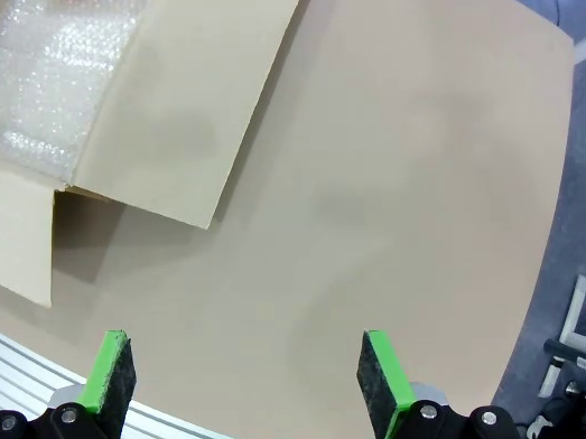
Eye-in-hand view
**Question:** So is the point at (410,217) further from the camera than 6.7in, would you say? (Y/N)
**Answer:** Y

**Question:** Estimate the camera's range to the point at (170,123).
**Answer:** 0.319m

